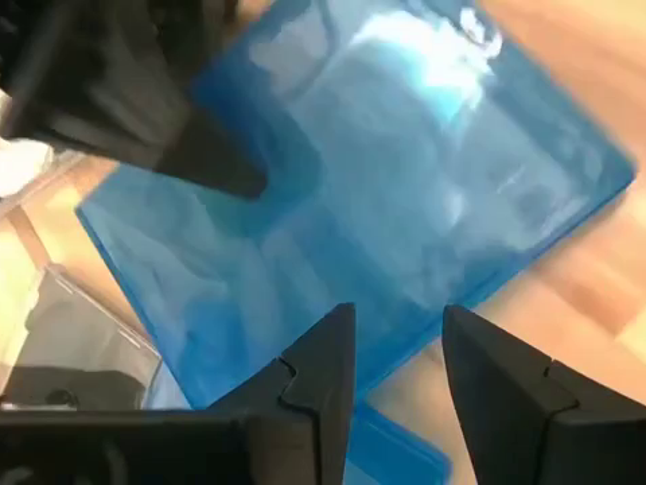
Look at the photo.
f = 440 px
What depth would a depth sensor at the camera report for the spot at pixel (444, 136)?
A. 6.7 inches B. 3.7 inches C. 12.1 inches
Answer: A. 6.7 inches
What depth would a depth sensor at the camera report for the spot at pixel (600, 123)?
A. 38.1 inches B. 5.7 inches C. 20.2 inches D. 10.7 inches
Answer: B. 5.7 inches
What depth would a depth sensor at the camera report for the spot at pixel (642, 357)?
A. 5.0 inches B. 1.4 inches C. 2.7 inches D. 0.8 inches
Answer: A. 5.0 inches
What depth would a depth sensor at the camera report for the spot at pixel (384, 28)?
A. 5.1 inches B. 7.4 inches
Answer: B. 7.4 inches
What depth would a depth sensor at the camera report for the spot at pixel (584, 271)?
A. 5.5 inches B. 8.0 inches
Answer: A. 5.5 inches
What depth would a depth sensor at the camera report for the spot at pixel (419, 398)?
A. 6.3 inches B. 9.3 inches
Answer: A. 6.3 inches
